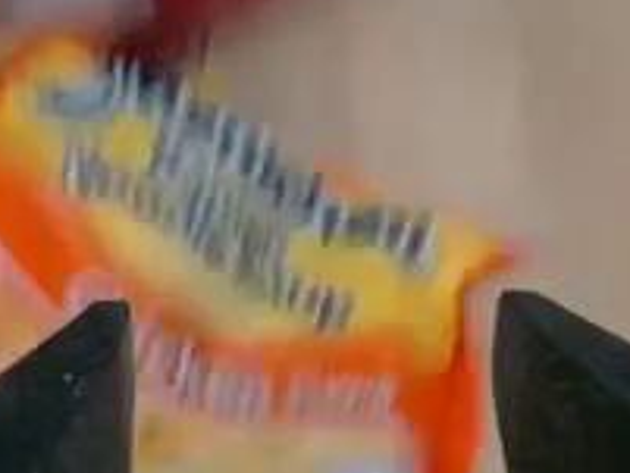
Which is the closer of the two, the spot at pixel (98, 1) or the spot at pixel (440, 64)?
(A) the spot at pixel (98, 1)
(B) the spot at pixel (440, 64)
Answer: A
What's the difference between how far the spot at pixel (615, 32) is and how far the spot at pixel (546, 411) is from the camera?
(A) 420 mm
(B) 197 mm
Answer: B
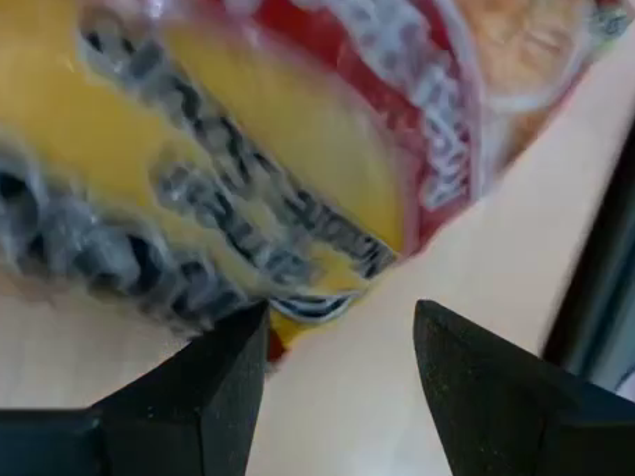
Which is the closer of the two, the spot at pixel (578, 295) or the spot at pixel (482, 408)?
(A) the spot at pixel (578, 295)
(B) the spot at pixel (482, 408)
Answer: B
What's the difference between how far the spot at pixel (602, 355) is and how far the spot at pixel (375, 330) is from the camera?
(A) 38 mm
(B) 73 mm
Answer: A
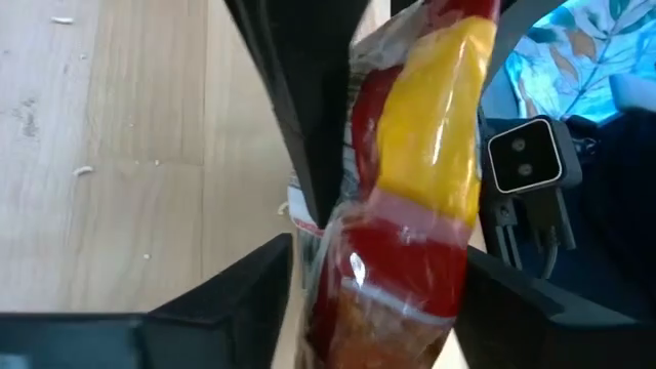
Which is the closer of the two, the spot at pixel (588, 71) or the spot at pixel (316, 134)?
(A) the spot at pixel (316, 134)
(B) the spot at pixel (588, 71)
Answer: A
